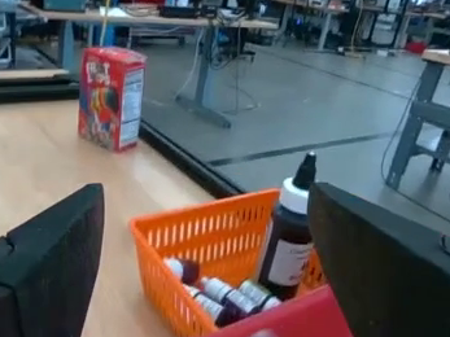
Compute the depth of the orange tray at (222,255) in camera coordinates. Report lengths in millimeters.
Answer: 346 mm.
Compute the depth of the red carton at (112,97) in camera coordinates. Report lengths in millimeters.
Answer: 510 mm.
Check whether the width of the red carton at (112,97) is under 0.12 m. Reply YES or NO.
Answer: YES.
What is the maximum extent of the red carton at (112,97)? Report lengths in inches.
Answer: 4.9 in.
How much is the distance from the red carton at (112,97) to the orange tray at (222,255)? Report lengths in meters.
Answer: 0.244 m.
